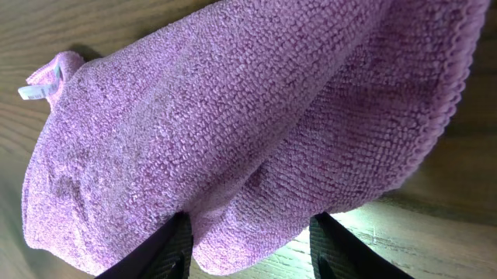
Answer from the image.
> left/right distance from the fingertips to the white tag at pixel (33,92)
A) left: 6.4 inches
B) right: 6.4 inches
A
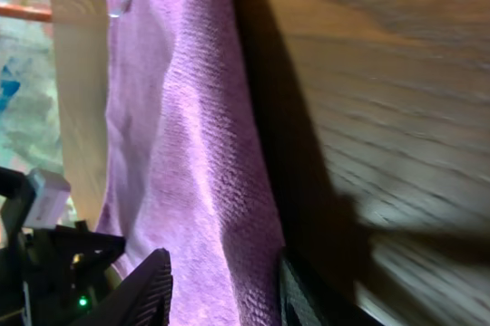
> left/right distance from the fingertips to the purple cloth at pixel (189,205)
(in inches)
Left: 0.7 inches.
